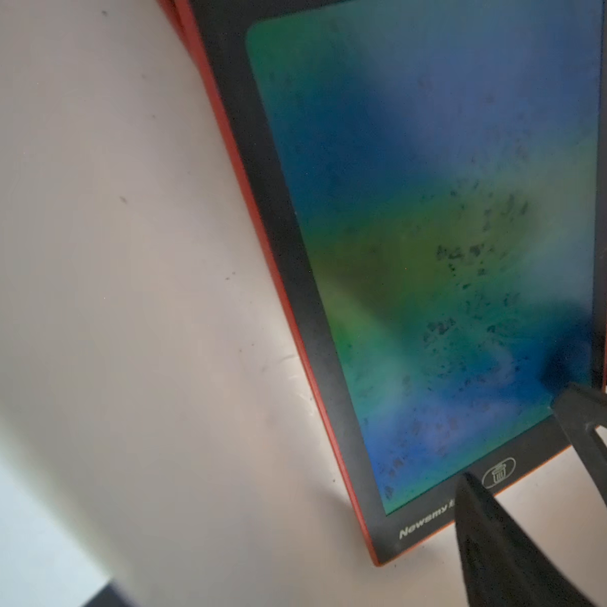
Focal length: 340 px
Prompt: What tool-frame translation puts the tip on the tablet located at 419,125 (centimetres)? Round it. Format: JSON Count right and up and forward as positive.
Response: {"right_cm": 2, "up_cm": 9, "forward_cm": 5}

